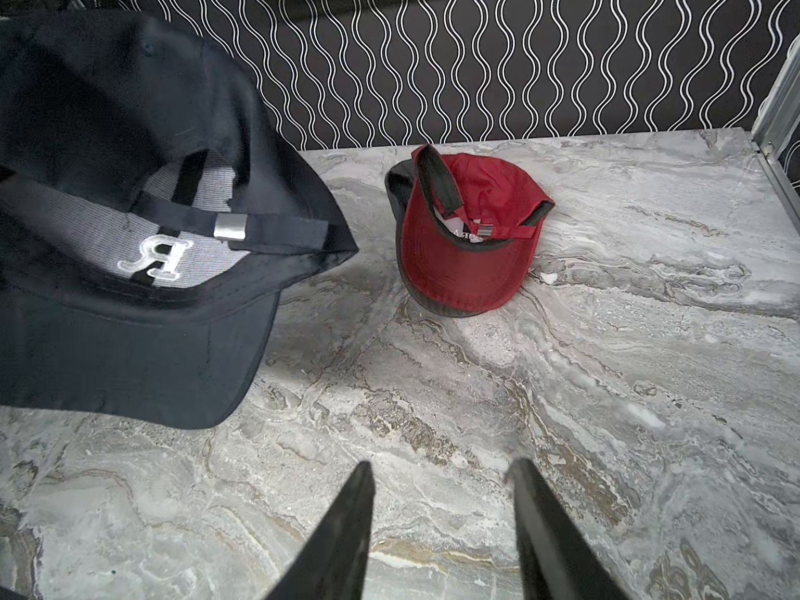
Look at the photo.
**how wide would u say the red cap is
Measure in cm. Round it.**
Looks like 17cm.

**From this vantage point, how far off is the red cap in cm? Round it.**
The camera is 52cm from the red cap.

